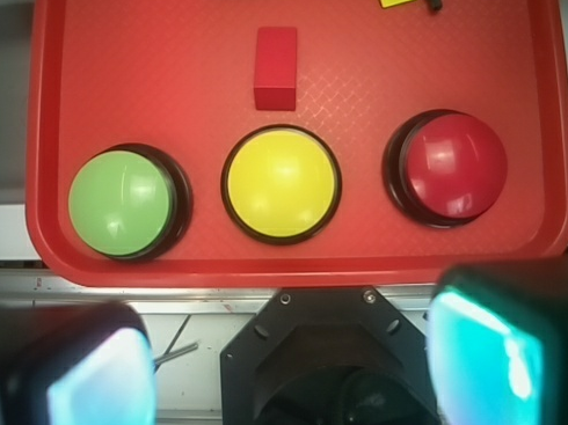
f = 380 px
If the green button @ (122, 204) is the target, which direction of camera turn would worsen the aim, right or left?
right

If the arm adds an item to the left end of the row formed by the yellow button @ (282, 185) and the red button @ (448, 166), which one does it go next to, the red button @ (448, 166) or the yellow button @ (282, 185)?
the yellow button

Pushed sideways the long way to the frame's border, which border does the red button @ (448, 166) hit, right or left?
left

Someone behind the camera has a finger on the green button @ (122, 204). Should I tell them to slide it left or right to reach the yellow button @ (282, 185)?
right

